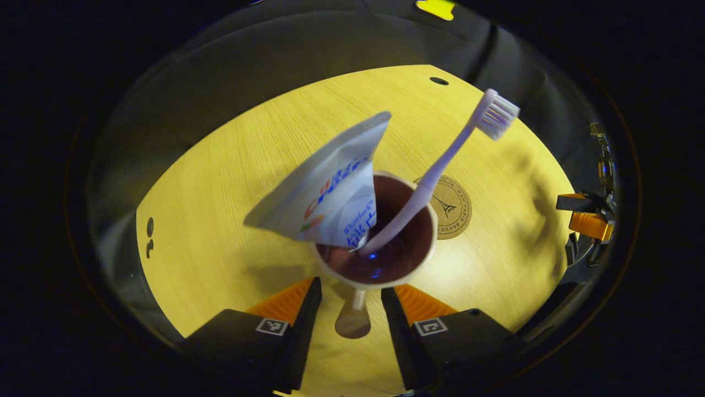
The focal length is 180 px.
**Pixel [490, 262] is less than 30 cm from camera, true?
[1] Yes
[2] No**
1

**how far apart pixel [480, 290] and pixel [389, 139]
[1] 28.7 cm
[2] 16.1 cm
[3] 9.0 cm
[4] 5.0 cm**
1

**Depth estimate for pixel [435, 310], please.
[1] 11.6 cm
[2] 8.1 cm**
2

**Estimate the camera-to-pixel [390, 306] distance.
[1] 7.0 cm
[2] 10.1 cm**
2

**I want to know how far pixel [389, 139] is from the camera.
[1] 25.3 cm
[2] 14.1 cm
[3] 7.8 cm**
1

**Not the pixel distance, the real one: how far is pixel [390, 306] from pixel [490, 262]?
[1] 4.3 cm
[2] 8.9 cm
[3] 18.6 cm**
3

